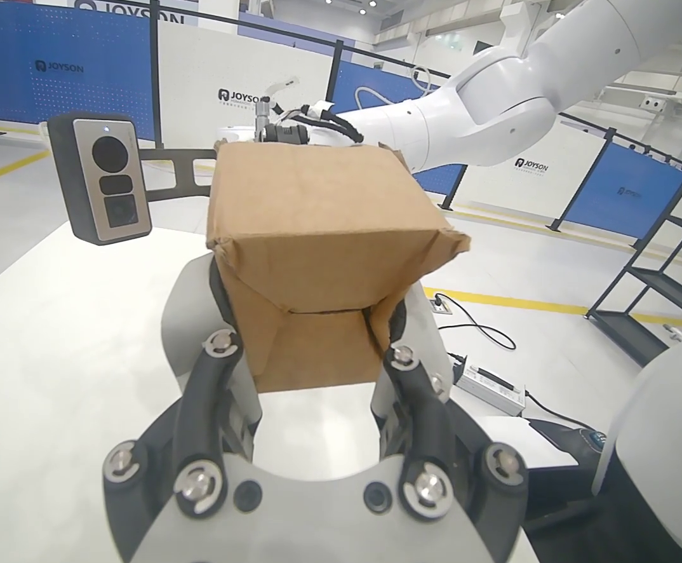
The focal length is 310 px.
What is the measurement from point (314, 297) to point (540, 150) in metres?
3.98

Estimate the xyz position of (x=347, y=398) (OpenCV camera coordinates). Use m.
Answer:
(0.008, 0.135, 0.352)

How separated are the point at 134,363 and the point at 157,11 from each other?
294.5 cm

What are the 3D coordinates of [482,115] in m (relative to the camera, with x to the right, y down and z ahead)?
(0.152, -0.178, 0.332)

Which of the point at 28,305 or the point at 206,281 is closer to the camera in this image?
the point at 206,281

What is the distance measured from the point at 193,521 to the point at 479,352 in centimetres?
165.5

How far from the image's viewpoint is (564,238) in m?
3.44

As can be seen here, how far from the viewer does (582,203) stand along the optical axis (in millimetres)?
3586

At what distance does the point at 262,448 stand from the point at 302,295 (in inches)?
9.20

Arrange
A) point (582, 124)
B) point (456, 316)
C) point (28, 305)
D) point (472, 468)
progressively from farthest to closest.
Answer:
point (582, 124) > point (456, 316) > point (28, 305) > point (472, 468)

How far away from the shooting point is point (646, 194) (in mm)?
3580

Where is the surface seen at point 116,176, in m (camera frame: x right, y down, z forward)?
(-0.118, -0.055, 0.148)

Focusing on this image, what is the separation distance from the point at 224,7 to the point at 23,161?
2787mm

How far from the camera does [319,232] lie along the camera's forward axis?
8.7cm

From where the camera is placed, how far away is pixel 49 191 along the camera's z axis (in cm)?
168.7

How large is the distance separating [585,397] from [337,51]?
2.81 m

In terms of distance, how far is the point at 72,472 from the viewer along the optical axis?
209 mm

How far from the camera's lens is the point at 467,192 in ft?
11.22

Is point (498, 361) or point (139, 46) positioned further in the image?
point (139, 46)

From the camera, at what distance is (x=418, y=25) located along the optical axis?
16.803 feet

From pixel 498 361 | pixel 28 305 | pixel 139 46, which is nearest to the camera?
pixel 28 305

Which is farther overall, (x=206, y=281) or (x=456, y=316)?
(x=456, y=316)

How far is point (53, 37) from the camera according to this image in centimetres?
197.3
